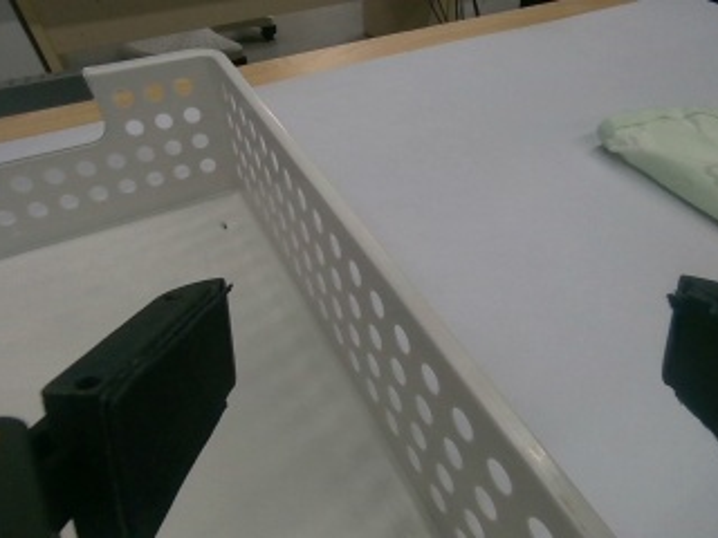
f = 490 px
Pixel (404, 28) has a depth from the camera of 1822 millimetres.
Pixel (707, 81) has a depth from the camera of 396 millimetres.
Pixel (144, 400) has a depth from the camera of 67 millimetres.
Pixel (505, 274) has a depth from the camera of 248 millimetres.
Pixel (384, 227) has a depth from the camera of 279 millimetres.
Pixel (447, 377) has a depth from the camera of 120 millimetres.
